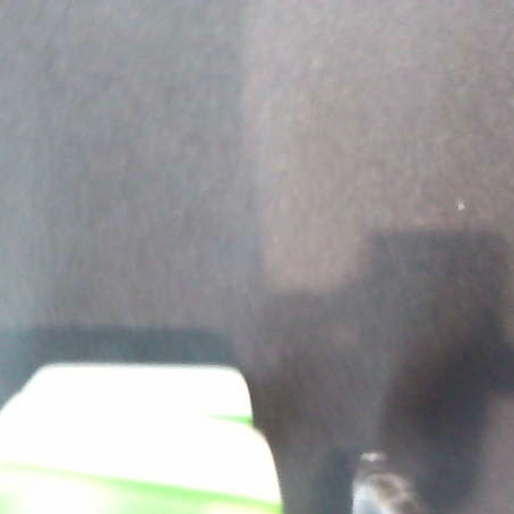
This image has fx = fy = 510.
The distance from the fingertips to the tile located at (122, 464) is 2.4 cm.
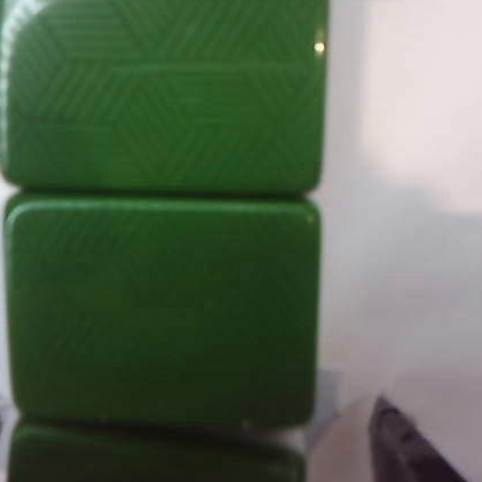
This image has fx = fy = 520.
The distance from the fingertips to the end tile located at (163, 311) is 3.3 cm.
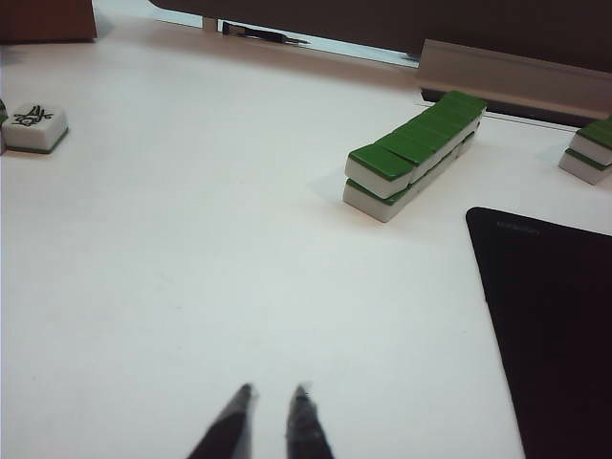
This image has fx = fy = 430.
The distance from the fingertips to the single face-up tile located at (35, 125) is 34.5 cm.
